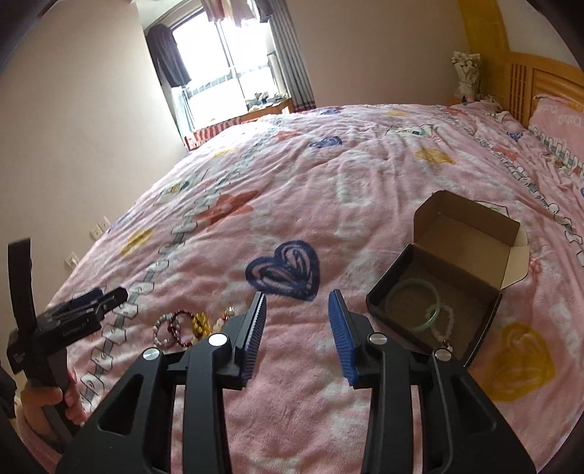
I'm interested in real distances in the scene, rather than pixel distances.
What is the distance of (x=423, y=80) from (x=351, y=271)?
6.111 ft

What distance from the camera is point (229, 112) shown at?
2.334 m

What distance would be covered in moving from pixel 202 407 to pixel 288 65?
2.628m

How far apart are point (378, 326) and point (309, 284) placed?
11.8 centimetres

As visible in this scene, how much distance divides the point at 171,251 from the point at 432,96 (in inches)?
79.26

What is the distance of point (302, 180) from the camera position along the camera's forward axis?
55.2 centimetres

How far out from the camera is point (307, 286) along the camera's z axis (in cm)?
32.0

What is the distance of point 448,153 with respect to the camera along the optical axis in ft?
1.694

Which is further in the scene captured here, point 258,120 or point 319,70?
point 319,70

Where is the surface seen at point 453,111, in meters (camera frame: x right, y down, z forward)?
(0.865, -0.706, 0.835)

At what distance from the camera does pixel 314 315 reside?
0.285 metres

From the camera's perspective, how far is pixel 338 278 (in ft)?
1.047

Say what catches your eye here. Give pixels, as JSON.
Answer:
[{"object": "open black box", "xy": [485, 328]}, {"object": "pillow", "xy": [562, 128]}, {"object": "bracelets", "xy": [183, 326]}, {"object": "pale green bangle", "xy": [416, 297]}, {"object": "white bead bracelet", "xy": [444, 325]}, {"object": "window", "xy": [226, 69]}]

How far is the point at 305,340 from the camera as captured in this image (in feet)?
0.849

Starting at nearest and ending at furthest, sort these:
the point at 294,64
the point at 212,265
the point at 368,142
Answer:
the point at 212,265 → the point at 368,142 → the point at 294,64

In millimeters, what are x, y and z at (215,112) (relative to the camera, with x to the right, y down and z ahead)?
(-1050, -1729, 2529)

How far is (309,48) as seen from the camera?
1.354m

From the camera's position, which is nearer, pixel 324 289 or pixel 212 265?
pixel 324 289
